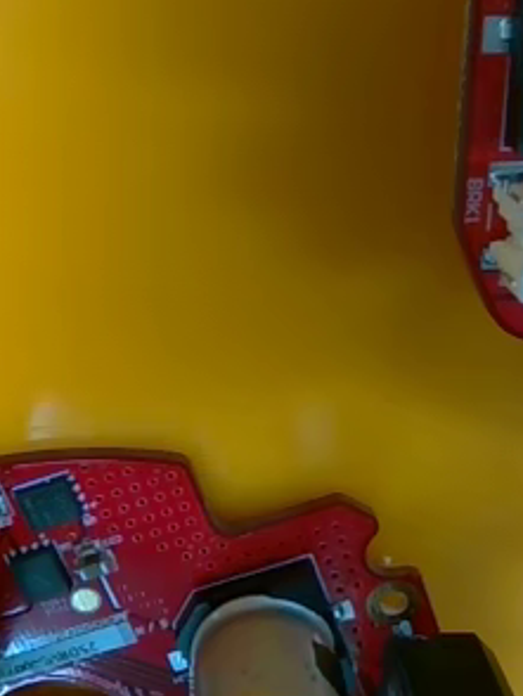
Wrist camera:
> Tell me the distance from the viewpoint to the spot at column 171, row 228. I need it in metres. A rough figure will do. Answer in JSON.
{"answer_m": 0.08}
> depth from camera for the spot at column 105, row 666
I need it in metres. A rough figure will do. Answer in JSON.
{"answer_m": 0.11}
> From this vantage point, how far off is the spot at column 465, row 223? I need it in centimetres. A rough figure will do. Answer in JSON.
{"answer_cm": 7}
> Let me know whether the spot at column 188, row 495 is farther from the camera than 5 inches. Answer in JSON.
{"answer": false}
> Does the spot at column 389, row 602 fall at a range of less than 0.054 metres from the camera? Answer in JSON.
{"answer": false}
